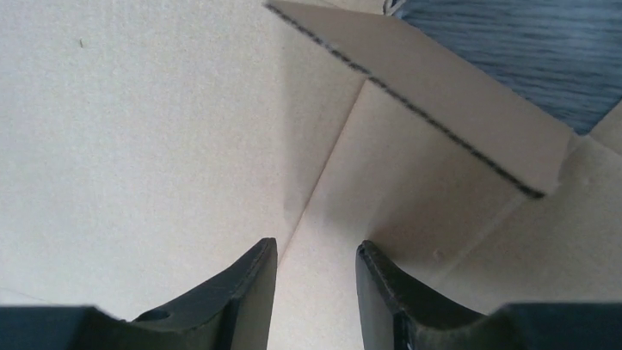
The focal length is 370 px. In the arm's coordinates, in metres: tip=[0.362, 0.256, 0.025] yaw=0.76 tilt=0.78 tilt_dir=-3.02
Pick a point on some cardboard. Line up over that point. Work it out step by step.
Cardboard: at (133, 120)
Going straight down, the gripper lands at: (334, 233)
Error right in the picture ≈ -0.113 m
Error up in the picture ≈ 0.037 m
Picture right, in the arm's axes = (cos(yaw), sin(yaw)) = (cos(0.76), sin(0.76)) = (0.725, 0.689)
Picture up, in the arm's axes = (-sin(yaw), cos(yaw)) = (-0.689, 0.725)
Move = error right × picture right + error up × picture up = -0.113 × (0.725, 0.689) + 0.037 × (-0.689, 0.725) = (-0.107, -0.051) m
New position = tip + move = (0.362, 0.256) + (-0.107, -0.051) = (0.255, 0.205) m
Distance to move = √((-0.107)² + (-0.051)²) = 0.119 m
Lined up before moving (within 0.02 m)? 0.119 ≥ 0.02, so no
